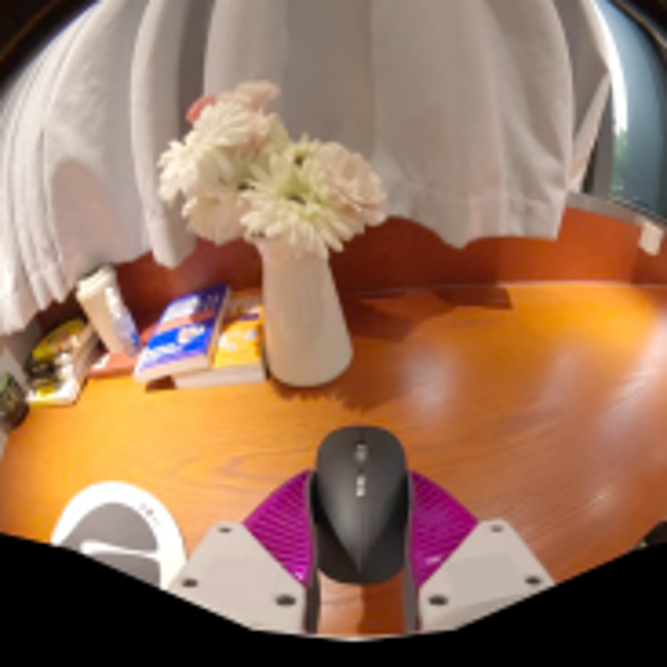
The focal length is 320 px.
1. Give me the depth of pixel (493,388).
It's about 41 cm away.
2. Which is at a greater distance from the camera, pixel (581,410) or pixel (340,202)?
Pixel (581,410) is the farther one.
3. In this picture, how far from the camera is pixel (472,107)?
Looks like 29 cm.
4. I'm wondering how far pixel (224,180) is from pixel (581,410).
Just about 54 cm.
